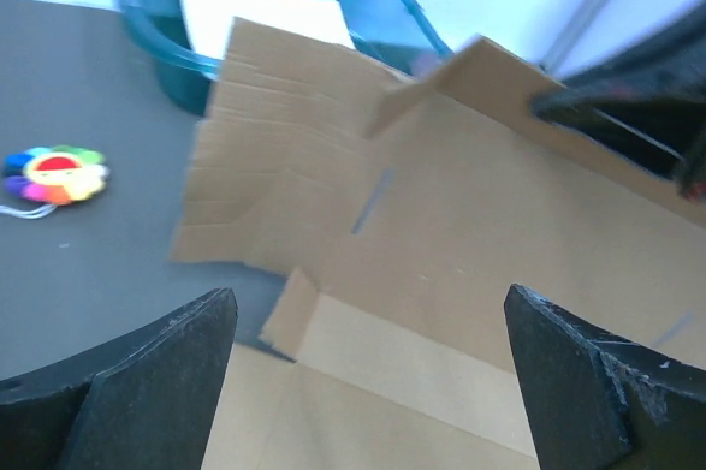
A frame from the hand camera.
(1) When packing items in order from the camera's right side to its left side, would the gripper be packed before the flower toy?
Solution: yes
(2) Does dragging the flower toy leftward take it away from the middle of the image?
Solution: yes
